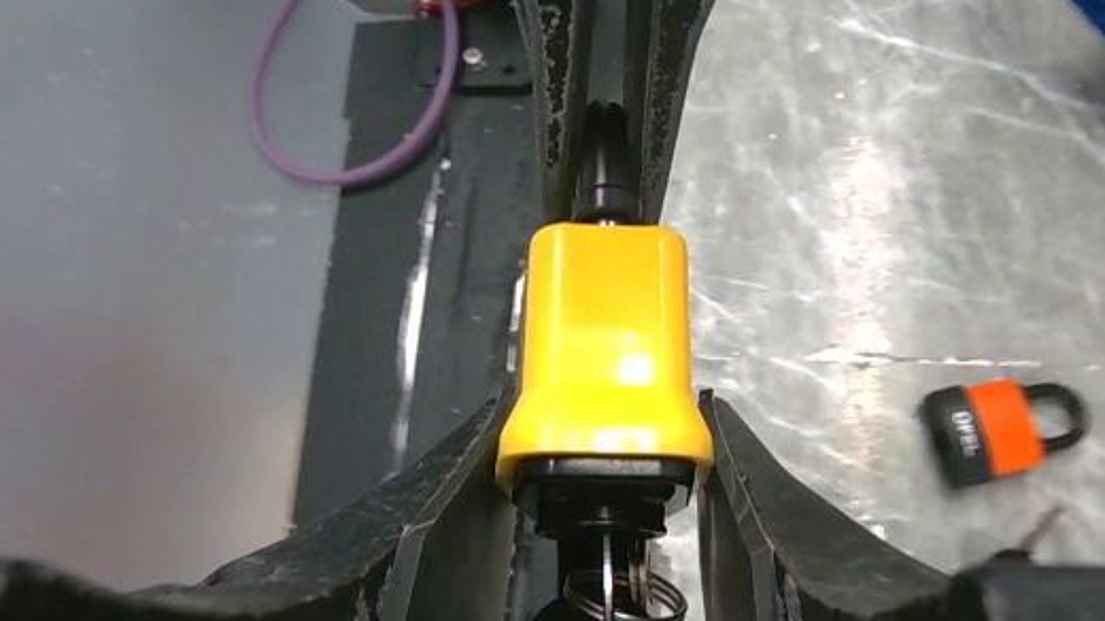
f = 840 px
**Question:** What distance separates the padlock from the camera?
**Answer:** About 377 mm.

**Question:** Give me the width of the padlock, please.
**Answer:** About 41 mm.

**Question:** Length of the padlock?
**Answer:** About 76 mm.

